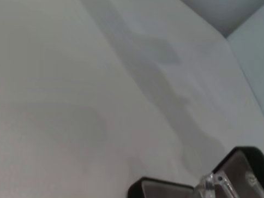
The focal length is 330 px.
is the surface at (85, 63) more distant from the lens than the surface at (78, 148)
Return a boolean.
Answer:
true
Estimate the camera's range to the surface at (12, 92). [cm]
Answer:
20.2 cm
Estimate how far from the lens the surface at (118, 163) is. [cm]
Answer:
22.8 cm
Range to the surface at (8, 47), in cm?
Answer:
22.1 cm
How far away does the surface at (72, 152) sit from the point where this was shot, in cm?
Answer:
20.7 cm
